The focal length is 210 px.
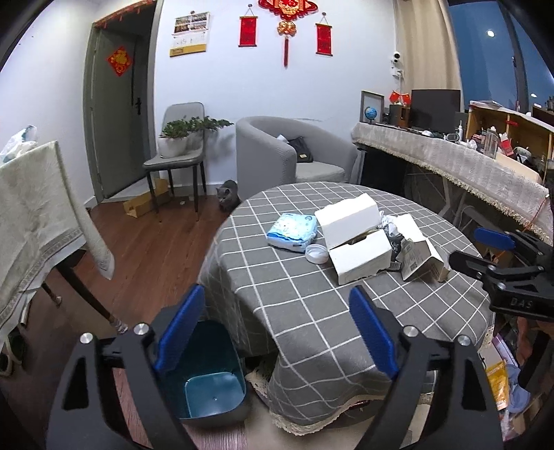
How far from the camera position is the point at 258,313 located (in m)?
0.192

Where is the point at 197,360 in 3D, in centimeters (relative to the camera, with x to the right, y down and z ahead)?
(-22.6, 38.2, 50.3)

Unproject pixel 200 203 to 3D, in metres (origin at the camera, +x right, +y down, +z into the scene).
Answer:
(-0.602, -0.206, 1.628)

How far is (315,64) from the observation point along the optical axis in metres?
1.324

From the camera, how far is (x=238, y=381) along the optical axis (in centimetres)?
52.2

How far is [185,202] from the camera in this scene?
164.6 cm

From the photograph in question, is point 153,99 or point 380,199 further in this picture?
point 153,99

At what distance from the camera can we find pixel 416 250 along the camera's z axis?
0.219m

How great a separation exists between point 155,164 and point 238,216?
1150 millimetres

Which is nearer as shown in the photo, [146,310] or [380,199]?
[380,199]

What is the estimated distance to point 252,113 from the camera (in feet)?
4.958

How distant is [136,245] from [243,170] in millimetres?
820

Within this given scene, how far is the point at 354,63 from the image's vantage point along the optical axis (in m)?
1.315

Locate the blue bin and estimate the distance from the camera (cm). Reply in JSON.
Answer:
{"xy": [207, 387], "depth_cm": 49.3}

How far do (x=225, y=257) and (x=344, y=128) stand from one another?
177.5 cm

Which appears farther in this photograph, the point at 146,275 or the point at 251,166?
the point at 251,166

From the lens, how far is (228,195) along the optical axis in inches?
57.95

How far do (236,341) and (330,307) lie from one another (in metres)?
0.266
